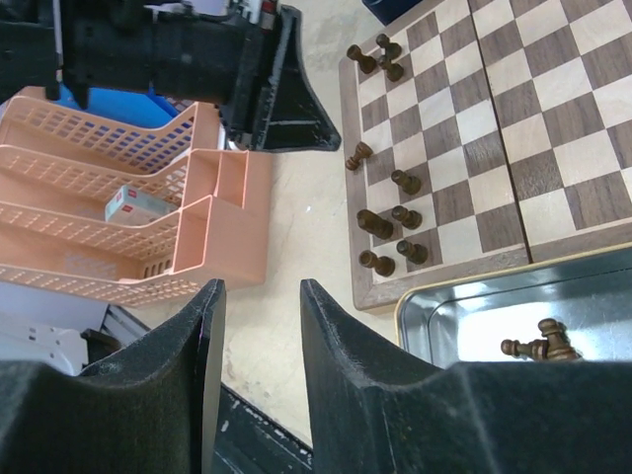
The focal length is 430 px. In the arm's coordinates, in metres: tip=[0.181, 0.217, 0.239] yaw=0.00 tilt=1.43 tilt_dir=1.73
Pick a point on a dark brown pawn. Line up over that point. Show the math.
Dark brown pawn: pixel (382, 264)
Going straight down, the gripper lands at: (501, 363)
Gap right in the picture ≈ -0.067 m
Gap up in the picture ≈ 0.088 m
Picture right, in the arm's axes = (cos(yaw), sin(yaw)) = (cos(0.00), sin(0.00)) = (1.000, 0.000)
Picture up, in the arm's axes = (-sin(yaw), cos(yaw)) = (0.000, 1.000)
Move = gap right · picture right + gap up · picture up = -0.067 · (1.000, 0.000) + 0.088 · (0.000, 1.000) = (-0.067, 0.088) m
New position = tip + move = (0.181, 0.217) + (-0.067, 0.088) = (0.114, 0.305) m
Length of the move = √((-0.067)² + 0.088²) = 0.111 m
Lined up before moving (within 0.02 m)? 0.111 ≥ 0.02, so no
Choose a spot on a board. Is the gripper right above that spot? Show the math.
Board: pixel (423, 118)
Going straight down, the gripper lands at: (501, 363)
Gap right in the picture ≈ -0.014 m
Gap up in the picture ≈ 0.211 m
Picture right, in the arm's axes = (cos(yaw), sin(yaw)) = (cos(0.00), sin(0.00)) = (1.000, 0.000)
Picture up, in the arm's axes = (-sin(yaw), cos(yaw)) = (0.000, 1.000)
Move = gap right · picture right + gap up · picture up = -0.014 · (1.000, 0.000) + 0.211 · (0.000, 1.000) = (-0.014, 0.211) m
New position = tip + move = (0.181, 0.217) + (-0.014, 0.211) = (0.167, 0.428) m
Length of the move = √((-0.014)² + 0.211²) = 0.211 m
Lined up (within 0.02 m)? 0.211 ≥ 0.02, so no
